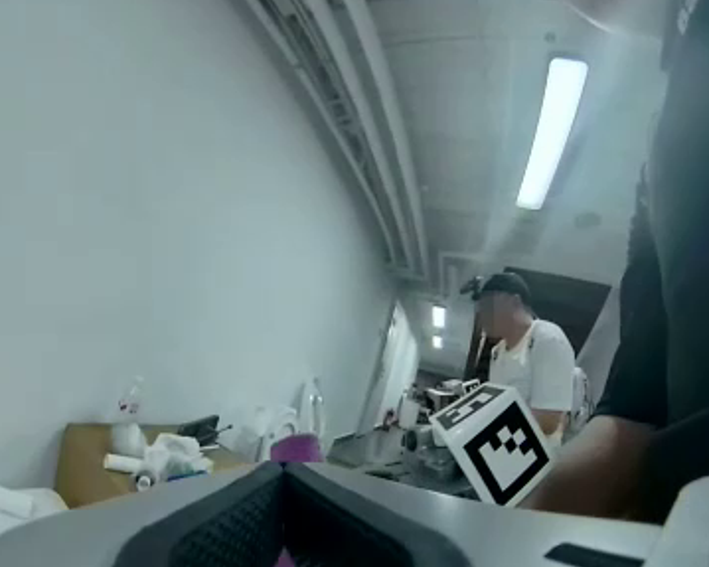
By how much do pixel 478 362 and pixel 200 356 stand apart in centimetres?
396.7

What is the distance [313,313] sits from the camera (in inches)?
79.87

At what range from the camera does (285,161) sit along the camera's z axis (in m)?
1.527

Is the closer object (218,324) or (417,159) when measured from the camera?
(218,324)

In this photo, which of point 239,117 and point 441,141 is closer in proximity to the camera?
point 239,117

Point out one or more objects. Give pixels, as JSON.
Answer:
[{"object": "cloth", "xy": [291, 451]}]

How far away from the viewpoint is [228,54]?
1.056 metres

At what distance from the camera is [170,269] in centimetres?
94.3

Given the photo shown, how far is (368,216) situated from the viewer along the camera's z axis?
2772mm

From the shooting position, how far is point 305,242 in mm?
1814

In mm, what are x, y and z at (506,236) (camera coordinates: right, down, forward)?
(1425, -454, 2794)

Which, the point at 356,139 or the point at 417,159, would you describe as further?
the point at 417,159

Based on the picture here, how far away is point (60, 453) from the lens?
1.758 ft

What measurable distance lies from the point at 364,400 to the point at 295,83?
336.1 centimetres

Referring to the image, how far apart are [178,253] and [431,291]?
11.961 feet

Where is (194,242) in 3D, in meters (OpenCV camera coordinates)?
(-0.604, -0.175, 1.038)

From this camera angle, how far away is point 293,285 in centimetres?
174.7

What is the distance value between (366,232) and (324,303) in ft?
3.023
